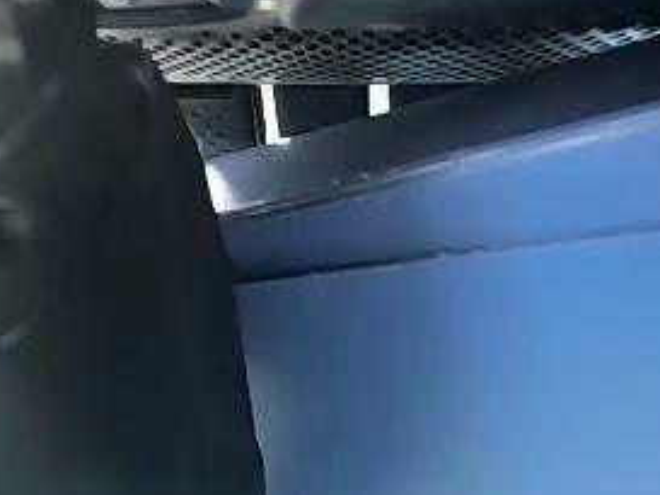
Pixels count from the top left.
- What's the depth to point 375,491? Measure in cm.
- Around 7.8 cm.
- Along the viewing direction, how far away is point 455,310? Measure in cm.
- Estimated at 6.2 cm.
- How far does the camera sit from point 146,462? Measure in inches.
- It's roughly 2.2 in from the lens.
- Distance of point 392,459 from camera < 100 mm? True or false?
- True
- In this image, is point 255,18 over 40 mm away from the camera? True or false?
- True
